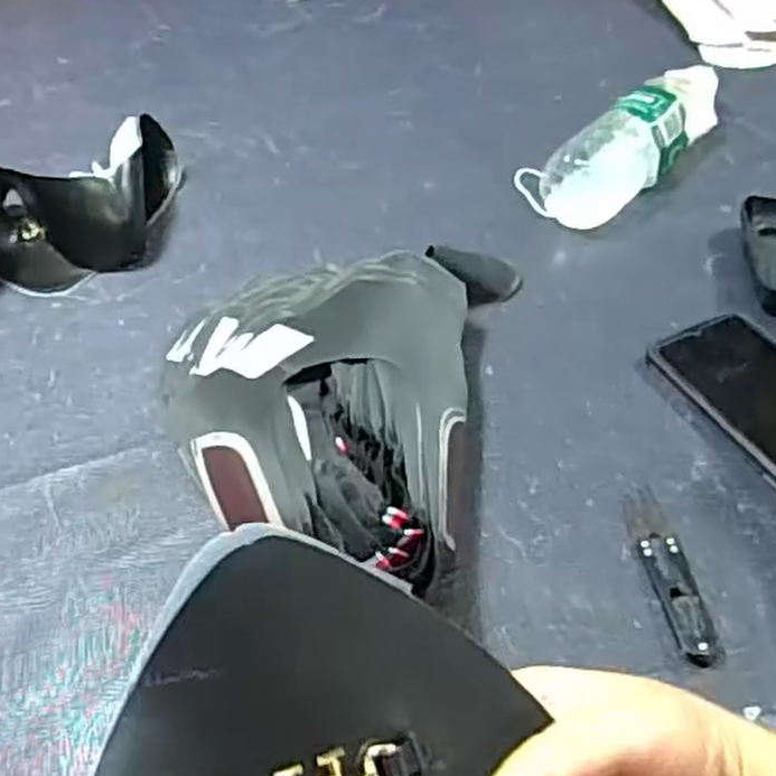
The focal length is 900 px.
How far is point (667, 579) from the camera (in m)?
0.450
